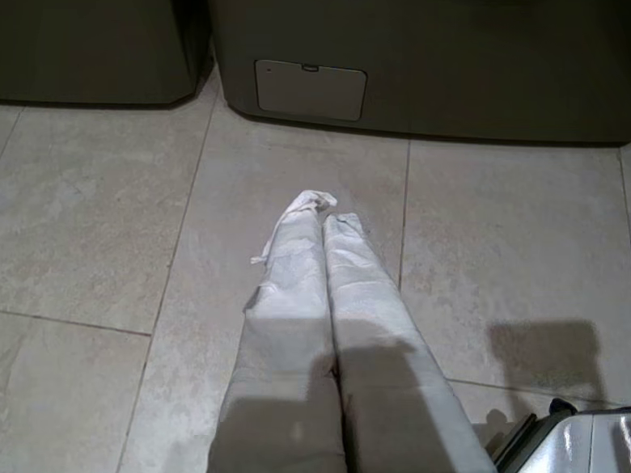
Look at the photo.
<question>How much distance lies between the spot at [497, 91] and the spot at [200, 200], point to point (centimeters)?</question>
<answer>47 cm.</answer>
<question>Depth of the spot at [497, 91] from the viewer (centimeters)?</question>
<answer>78 cm.</answer>
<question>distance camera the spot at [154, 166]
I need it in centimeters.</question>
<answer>85 cm.</answer>
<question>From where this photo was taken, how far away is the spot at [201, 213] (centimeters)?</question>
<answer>82 cm.</answer>
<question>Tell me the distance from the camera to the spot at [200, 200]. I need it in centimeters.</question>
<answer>83 cm.</answer>
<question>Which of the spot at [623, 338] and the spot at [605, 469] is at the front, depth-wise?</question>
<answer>The spot at [605, 469].</answer>
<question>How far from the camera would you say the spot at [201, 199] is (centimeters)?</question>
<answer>83 cm.</answer>
